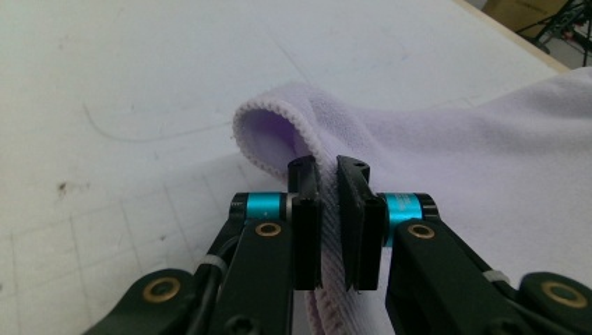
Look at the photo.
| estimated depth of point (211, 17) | 10.1 in |
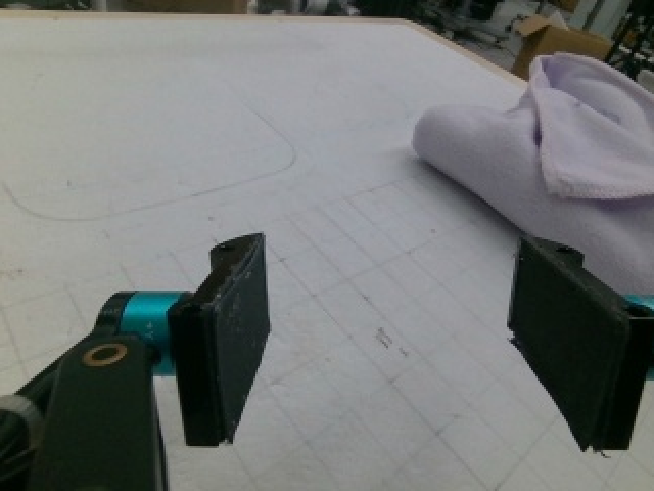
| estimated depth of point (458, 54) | 20.4 in |
